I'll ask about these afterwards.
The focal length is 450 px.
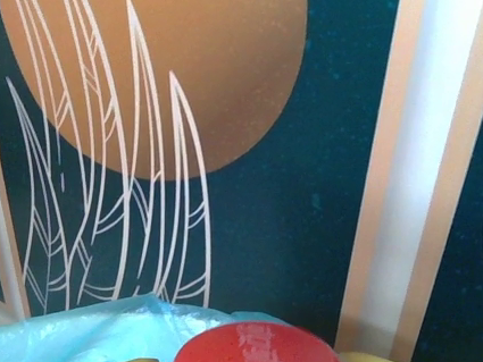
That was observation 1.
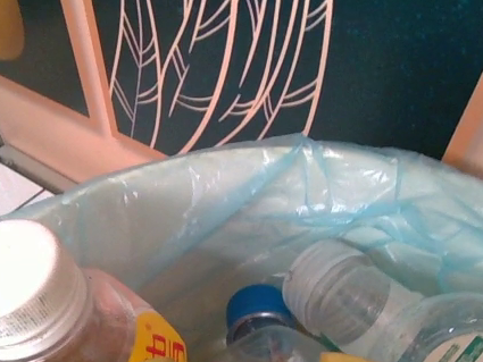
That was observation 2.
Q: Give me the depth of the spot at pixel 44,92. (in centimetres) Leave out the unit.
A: 52.3
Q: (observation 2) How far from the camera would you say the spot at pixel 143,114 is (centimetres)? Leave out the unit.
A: 44.2
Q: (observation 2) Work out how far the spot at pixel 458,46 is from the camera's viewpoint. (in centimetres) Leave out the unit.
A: 24.8
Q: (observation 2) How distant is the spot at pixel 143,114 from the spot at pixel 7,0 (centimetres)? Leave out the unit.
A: 18.2
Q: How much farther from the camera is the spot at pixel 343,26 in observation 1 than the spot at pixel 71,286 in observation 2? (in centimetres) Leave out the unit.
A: 9.9
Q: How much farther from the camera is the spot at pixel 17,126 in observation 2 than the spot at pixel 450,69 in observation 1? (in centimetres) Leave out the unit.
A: 42.5
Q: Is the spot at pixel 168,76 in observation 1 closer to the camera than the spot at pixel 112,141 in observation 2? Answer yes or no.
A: yes
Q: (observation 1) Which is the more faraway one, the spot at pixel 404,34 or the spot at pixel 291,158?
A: spot at pixel 291,158
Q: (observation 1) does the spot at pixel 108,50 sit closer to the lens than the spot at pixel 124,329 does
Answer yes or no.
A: no
